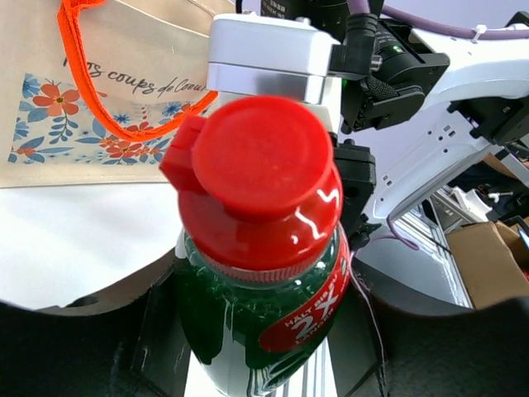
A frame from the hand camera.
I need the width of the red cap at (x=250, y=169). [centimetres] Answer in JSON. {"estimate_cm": 3.2}
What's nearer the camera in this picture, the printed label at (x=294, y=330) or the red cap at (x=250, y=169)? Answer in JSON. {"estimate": "red cap"}
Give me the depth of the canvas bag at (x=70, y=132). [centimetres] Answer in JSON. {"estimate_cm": 36.3}
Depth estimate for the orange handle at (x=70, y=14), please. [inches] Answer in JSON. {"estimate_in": 10.0}
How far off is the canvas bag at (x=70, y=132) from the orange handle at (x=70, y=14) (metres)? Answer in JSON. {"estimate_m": 0.146}
